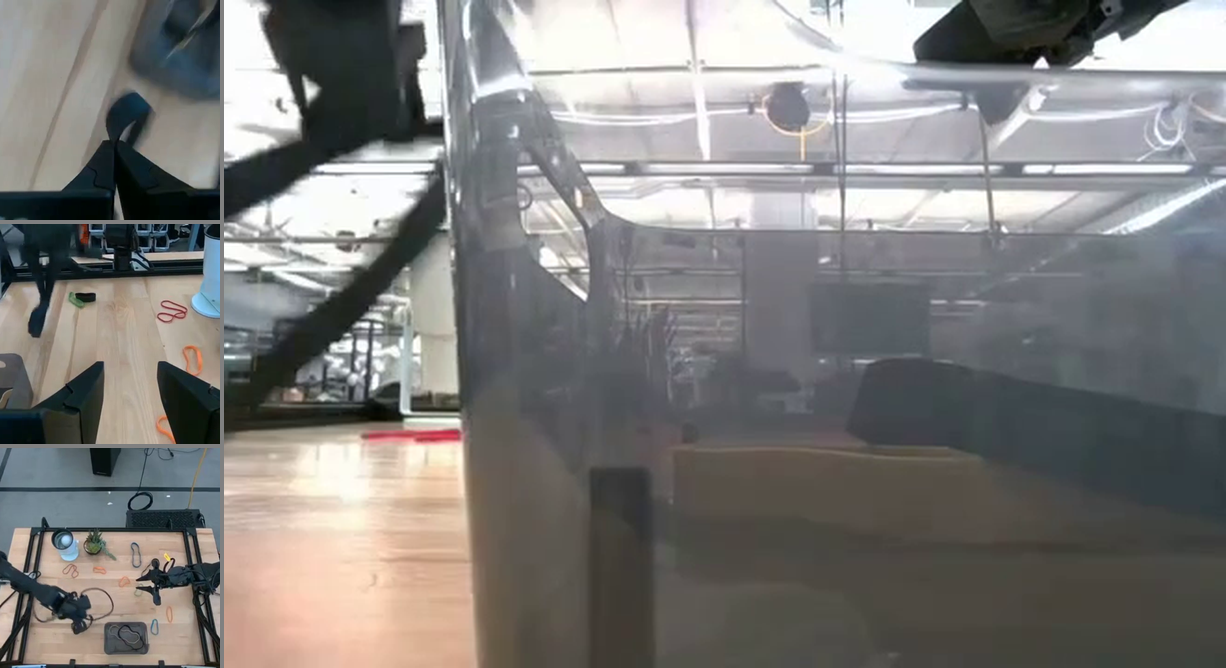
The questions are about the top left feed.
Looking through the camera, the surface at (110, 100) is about 24 centimeters away.
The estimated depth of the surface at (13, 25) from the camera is 21 centimeters.
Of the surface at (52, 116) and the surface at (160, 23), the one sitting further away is the surface at (160, 23).
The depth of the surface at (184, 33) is 28 centimeters.
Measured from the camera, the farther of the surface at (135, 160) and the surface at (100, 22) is the surface at (100, 22).
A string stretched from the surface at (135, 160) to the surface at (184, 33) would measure 25 centimeters.
